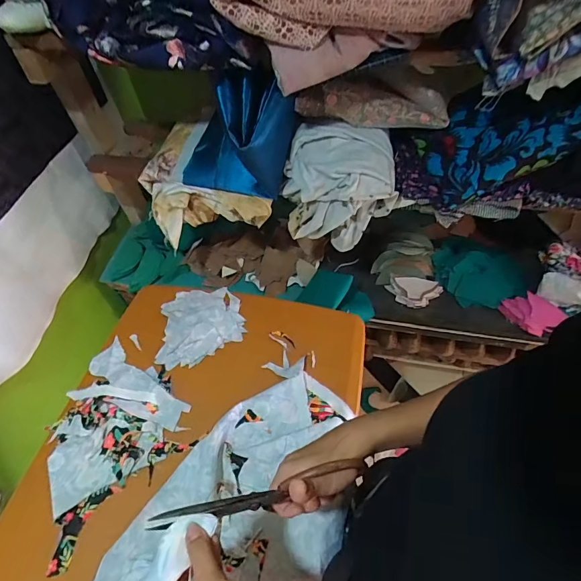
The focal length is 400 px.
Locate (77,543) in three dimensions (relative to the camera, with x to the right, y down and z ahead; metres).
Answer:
(-0.297, 0.353, 0.554)

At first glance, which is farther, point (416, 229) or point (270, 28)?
point (416, 229)

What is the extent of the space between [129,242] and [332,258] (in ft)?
1.754

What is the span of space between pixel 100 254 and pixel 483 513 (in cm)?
103.4

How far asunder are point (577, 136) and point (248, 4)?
49.3 centimetres

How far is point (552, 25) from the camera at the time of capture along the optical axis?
0.438 m

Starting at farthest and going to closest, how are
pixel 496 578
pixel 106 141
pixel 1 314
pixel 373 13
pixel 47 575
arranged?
pixel 106 141 → pixel 1 314 → pixel 47 575 → pixel 373 13 → pixel 496 578

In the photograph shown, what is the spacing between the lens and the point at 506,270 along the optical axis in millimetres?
872

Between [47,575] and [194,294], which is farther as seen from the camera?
[194,294]

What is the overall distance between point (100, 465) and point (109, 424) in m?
0.061

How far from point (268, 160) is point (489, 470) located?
20.82 inches

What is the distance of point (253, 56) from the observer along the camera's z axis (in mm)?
555

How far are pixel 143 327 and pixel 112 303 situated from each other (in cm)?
42.8

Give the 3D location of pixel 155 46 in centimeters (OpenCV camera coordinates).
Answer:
(-18.7, -33.9, 55.2)

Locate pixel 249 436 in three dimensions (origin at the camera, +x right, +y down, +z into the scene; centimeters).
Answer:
(-6.4, 22.8, 61.9)

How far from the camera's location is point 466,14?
1.570 feet

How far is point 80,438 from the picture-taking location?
63.6 cm

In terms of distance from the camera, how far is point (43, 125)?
0.822m

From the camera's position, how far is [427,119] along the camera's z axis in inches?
25.40

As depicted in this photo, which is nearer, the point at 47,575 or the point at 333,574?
the point at 333,574

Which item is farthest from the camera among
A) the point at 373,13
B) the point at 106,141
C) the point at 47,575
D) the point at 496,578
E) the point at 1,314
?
the point at 106,141

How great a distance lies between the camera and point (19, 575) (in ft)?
1.811

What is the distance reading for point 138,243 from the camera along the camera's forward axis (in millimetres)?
1034
